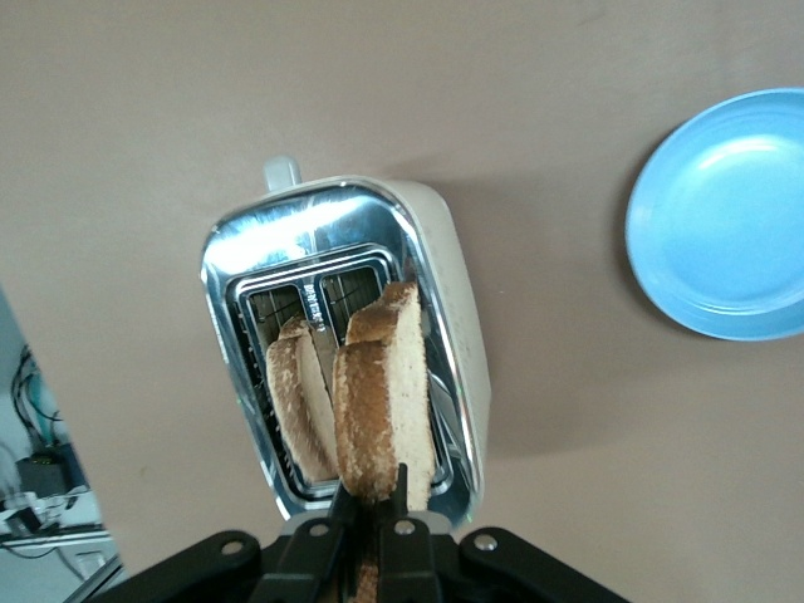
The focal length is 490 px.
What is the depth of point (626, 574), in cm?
50.6
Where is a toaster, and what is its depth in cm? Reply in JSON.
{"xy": [317, 250], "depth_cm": 29.4}
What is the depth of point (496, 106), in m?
0.425
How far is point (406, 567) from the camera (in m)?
0.097
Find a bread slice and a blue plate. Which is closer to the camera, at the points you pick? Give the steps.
Bread slice: pixel (381, 407), depth ≈ 14.0 cm
Blue plate: pixel (716, 210), depth ≈ 40.2 cm
Depths: 14.0 < 40.2
Closer: bread slice
